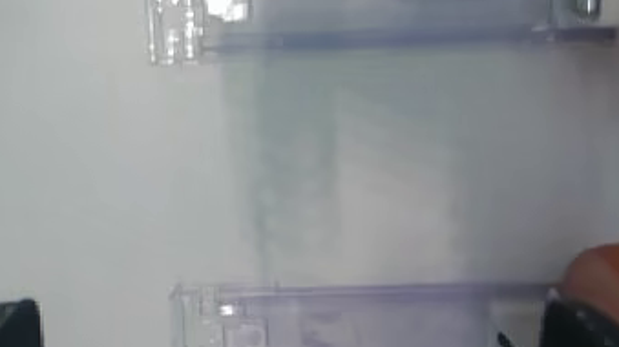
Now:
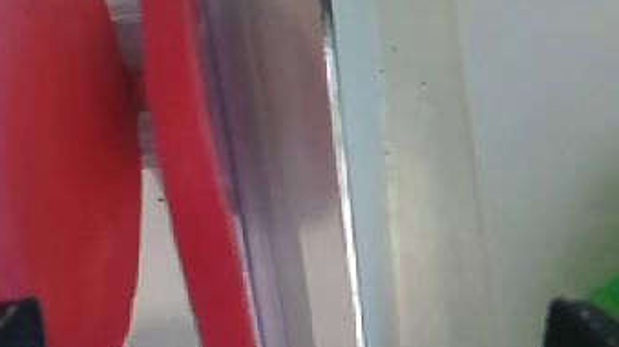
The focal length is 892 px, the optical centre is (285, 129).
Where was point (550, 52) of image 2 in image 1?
out of view
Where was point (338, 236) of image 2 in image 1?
out of view
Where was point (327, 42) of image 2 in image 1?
out of view
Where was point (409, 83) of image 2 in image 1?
out of view
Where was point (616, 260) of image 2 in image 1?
out of view
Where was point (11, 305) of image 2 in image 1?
on the gripper
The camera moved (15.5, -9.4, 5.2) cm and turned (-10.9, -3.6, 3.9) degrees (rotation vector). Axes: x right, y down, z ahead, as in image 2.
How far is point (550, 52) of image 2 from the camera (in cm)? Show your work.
Same point in image 1: out of view, so can't triangulate
Depth by eye ~ 19.7 cm
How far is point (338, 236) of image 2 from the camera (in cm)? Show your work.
Same point in image 1: out of view, so can't triangulate
Depth by eye ~ 21.7 cm
